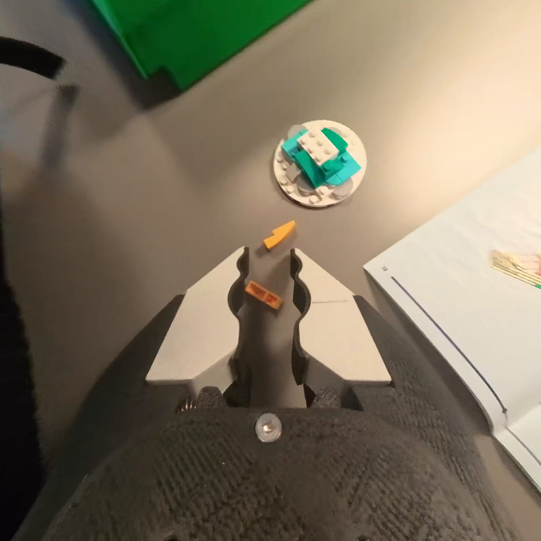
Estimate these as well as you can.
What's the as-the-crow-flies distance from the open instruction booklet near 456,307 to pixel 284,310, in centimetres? 10.1
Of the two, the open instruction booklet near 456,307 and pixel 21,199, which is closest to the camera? open instruction booklet near 456,307
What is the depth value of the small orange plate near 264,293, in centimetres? 15.0
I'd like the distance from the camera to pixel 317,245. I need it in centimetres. 15.7
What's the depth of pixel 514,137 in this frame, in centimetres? 15.3
